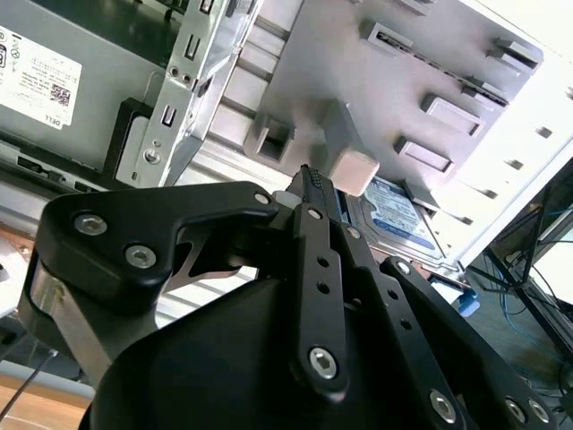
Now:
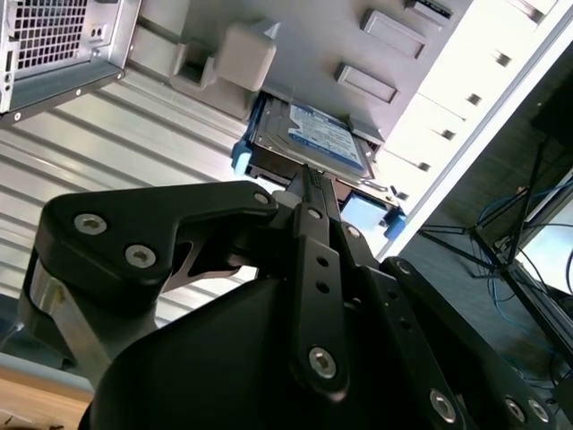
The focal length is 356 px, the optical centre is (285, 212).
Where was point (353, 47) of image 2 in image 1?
[413, 124]
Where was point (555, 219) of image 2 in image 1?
[567, 237]
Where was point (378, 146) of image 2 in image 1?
[434, 212]
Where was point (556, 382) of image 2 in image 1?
[564, 391]
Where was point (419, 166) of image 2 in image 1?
[462, 220]
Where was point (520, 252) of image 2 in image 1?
[532, 267]
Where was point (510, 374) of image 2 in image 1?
on the gripper
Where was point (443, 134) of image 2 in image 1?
[486, 193]
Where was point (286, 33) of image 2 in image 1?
[354, 112]
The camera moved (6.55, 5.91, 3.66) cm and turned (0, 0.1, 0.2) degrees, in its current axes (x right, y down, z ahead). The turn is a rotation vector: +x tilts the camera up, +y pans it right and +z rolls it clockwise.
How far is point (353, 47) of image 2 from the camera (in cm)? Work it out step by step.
Same point in image 1: (413, 124)
Lens distortion: small
Without the rotation = (413, 124) rotated by (0, -0.1, -0.2) degrees = (412, 124)
Disparity in y = 124 - 47 = 77 px
Pixels from centre = 124 - 212 = -88 px
Depth = (focal length × move down - pixels from centre × move ahead) / disparity = (356 × 5.91 - (-88) × 3.66) / 77 = (2103.96 - (-322.08)) / 77 = 2426.04 / 77 = 31.5 cm
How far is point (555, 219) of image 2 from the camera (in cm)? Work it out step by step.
Same point in image 1: (567, 237)
Lens distortion: small
Without the rotation = (567, 237) rotated by (0, -0.1, -0.2) degrees = (566, 236)
Disparity in y = 236 - 219 = 17 px
Pixels from centre = 236 - 212 = 24 px
Depth = (focal length × move down - pixels from centre × move ahead) / disparity = (356 × 5.91 - 24 × 3.66) / 17 = (2103.96 - 87.84) / 17 = 2016.12 / 17 = 118.6 cm
